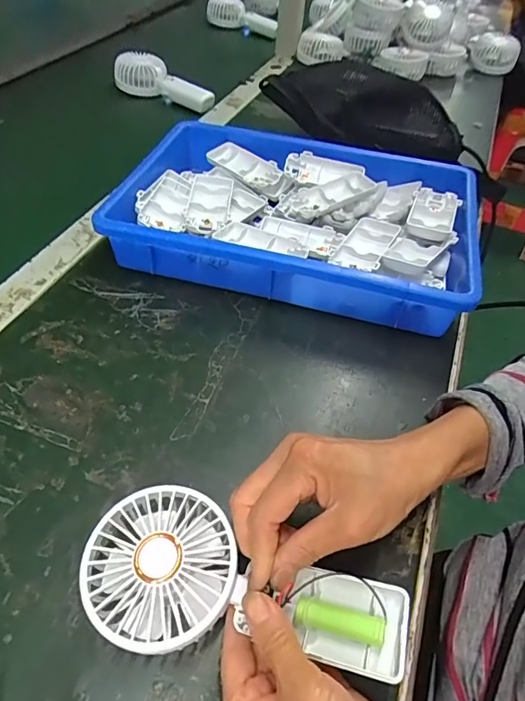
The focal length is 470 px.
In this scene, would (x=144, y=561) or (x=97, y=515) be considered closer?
(x=144, y=561)

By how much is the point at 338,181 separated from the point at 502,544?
1.364 ft

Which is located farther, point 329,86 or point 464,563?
point 329,86

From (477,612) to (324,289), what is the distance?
0.290 meters

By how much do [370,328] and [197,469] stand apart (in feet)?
0.719

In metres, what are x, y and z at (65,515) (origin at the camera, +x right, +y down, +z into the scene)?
(-0.135, 0.113, 0.320)

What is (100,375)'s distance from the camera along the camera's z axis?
0.403 meters

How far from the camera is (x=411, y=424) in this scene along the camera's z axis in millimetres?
385

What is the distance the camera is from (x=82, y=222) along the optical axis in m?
0.545

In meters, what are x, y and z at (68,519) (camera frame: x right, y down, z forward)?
(-0.133, 0.116, 0.318)

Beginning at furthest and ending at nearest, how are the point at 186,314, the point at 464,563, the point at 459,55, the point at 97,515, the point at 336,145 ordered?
the point at 459,55 → the point at 336,145 → the point at 186,314 → the point at 464,563 → the point at 97,515

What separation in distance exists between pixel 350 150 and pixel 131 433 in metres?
0.428

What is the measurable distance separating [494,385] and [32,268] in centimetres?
44.9

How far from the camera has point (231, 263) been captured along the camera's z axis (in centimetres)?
44.3

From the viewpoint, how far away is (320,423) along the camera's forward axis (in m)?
0.386

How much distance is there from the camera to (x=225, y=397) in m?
0.392

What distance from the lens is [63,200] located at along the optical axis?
0.984 metres

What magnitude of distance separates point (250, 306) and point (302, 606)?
28.4 centimetres

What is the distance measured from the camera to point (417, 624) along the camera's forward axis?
0.290 metres

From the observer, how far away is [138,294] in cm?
47.4

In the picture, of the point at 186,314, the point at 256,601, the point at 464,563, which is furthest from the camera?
the point at 186,314

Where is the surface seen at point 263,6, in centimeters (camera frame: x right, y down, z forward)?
(0.3, -99.9, 135.1)

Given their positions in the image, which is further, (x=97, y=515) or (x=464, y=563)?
(x=464, y=563)
